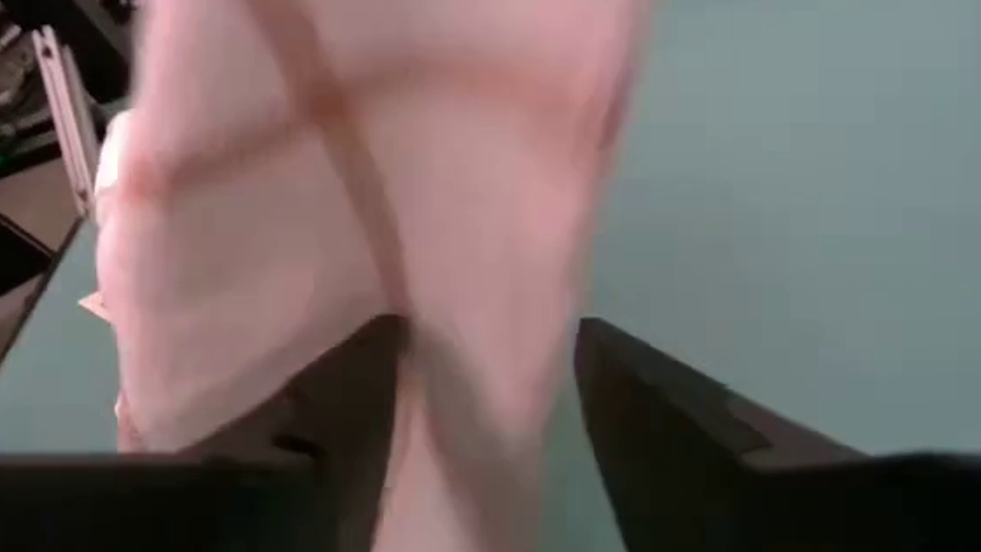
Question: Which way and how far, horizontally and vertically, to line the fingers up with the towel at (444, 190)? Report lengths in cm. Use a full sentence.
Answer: The gripper is lined up with the towel at (444, 190) once it moves 0.8 centimeters left and 2.8 centimeters up.

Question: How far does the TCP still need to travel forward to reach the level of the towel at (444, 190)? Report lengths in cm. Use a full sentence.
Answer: Measured along the approach axis, the fingertips are short of the towel at (444, 190) by 0.7 centimeters.

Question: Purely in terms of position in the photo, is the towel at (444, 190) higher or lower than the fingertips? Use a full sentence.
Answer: In the photo, the towel at (444, 190) appears higher than the fingertips.

